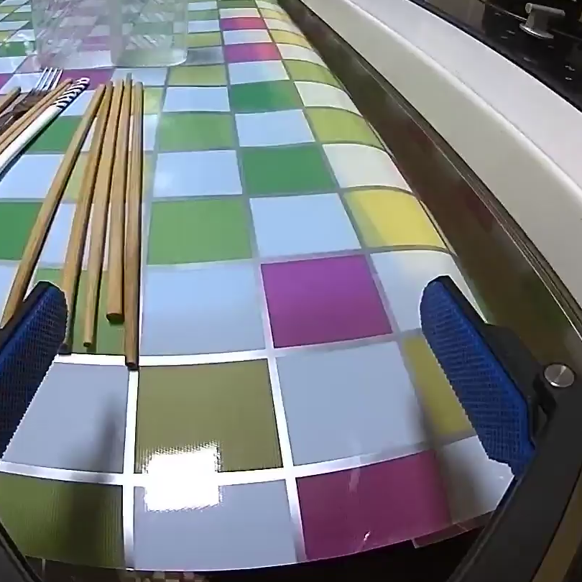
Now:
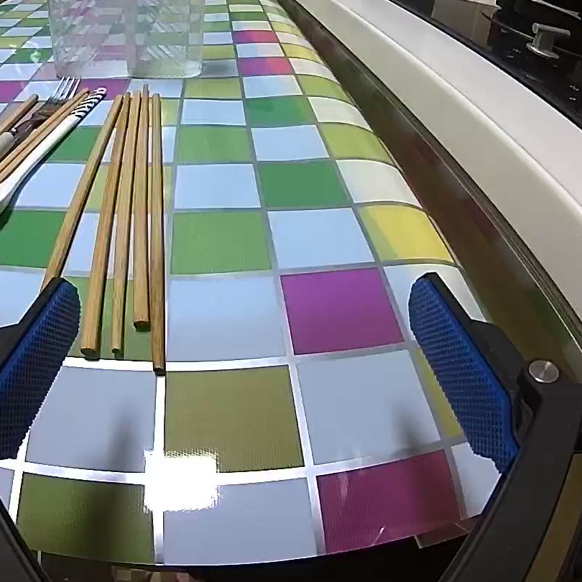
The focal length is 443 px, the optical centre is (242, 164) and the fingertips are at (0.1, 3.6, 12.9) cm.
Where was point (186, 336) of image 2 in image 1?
[161, 329]
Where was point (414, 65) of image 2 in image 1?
[407, 49]
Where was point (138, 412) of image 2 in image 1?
[111, 408]
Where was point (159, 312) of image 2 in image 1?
[134, 304]
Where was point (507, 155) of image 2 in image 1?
[504, 139]
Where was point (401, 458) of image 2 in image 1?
[388, 459]
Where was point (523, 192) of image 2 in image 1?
[521, 176]
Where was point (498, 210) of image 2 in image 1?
[494, 195]
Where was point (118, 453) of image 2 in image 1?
[92, 452]
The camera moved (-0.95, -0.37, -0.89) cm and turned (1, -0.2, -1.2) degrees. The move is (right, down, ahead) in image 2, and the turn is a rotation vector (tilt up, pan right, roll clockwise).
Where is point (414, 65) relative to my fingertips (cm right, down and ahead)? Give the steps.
In image 1: (407, 49)
Lens distortion: too large to triangulate
Depth by eye ≈ 31.3 cm
Right of the camera ≈ 13.1 cm
Down from the camera ≈ -7.5 cm
From the fingertips = (right, down, depth) - fingertips = (13.1, -7.5, 31.3) - (0.1, 3.6, 12.9) = (13.0, -11.1, 18.4) cm
Between the fingers? no
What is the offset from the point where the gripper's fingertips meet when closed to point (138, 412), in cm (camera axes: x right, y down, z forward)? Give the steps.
In image 1: (111, 408)
Lens distortion: too large to triangulate
Depth by eye ≈ 14.0 cm
Right of the camera ≈ -3.8 cm
Down from the camera ≈ 9.0 cm
From the fingertips = (right, down, depth) - fingertips = (-3.8, 9.0, 14.0) - (0.1, 3.6, 12.9) = (-3.9, 5.4, 1.1) cm
Between the fingers? no
